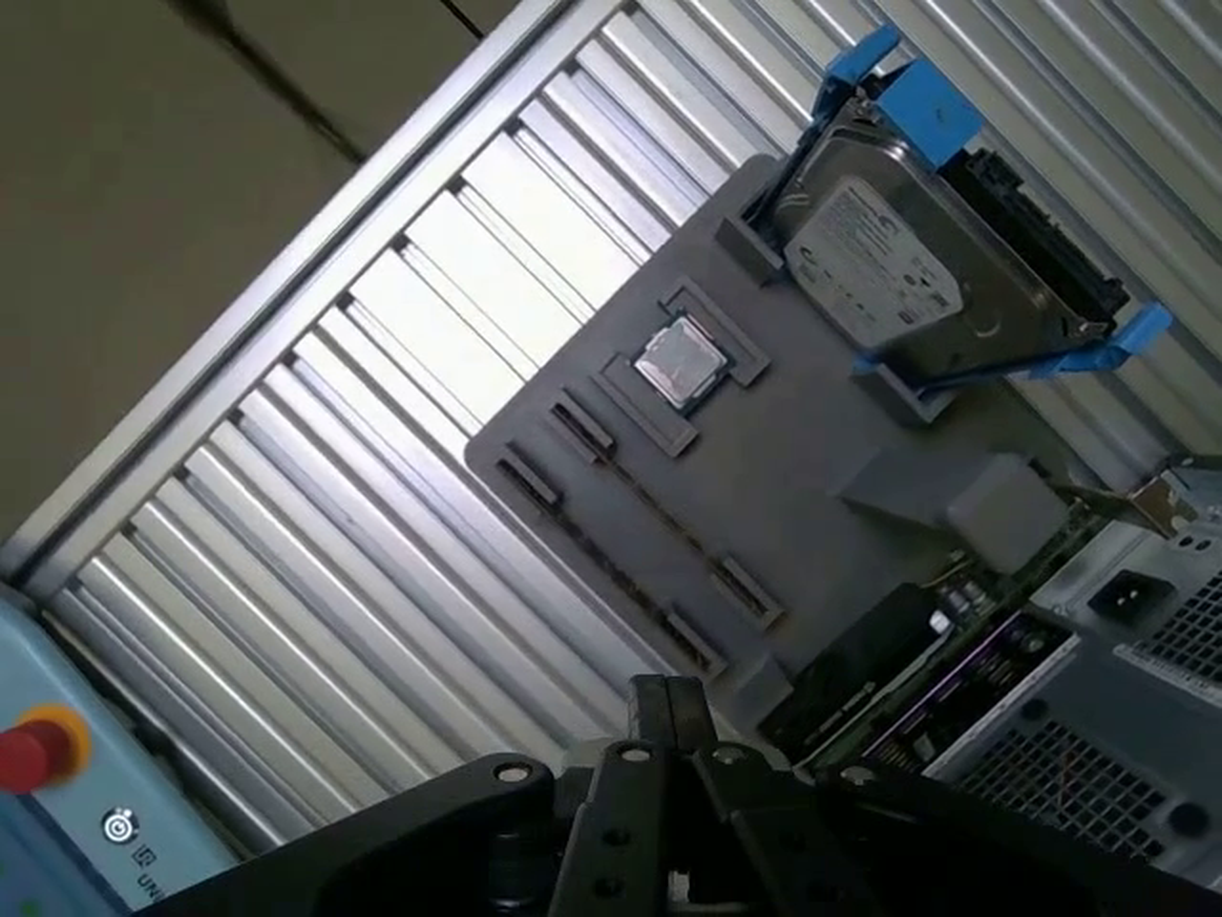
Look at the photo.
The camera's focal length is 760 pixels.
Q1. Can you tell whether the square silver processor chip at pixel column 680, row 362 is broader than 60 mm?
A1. No.

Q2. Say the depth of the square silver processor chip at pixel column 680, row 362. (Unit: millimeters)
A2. I'd say 348 mm.

